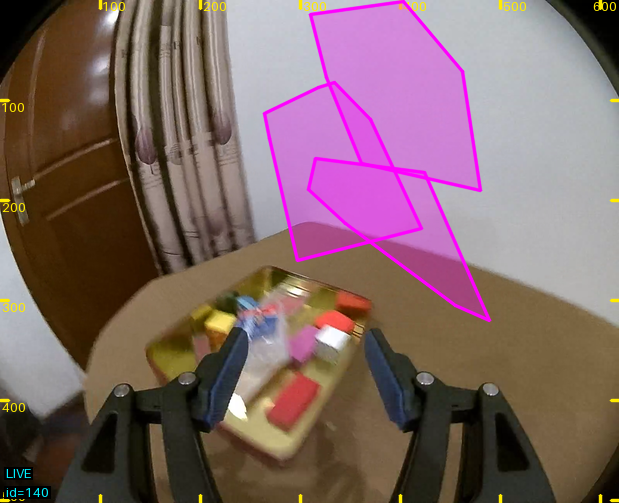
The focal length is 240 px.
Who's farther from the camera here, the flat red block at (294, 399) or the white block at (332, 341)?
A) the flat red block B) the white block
B
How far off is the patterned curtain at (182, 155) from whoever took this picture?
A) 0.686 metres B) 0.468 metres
A
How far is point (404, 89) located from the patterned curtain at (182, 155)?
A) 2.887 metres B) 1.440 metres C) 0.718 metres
C
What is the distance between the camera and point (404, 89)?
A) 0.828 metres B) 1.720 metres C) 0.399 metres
C
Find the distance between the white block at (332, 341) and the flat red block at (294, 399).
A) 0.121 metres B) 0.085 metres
B
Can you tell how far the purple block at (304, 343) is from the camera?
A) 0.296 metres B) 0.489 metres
A
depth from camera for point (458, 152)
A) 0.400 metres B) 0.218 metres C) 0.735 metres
A
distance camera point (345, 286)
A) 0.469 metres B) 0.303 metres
A
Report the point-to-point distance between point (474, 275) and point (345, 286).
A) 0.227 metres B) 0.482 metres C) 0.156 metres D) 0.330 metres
D
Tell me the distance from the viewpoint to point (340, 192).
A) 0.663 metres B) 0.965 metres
A
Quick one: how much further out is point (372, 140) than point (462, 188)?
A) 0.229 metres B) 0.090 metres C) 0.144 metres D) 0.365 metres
B
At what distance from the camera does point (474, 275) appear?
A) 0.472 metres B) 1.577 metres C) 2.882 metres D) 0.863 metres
A
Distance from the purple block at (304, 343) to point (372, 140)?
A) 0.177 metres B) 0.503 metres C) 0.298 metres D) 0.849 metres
B
